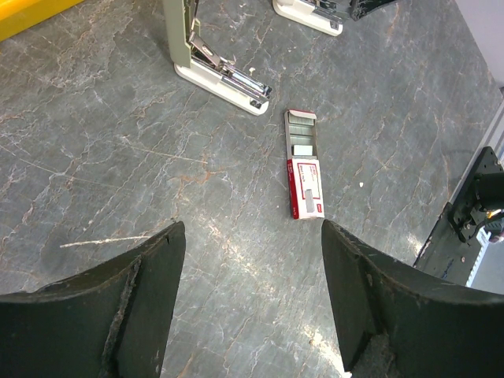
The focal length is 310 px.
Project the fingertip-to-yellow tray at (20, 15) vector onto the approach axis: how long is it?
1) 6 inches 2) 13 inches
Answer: 1
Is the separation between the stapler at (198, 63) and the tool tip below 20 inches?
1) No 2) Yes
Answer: 2
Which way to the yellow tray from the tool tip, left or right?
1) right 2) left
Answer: 2
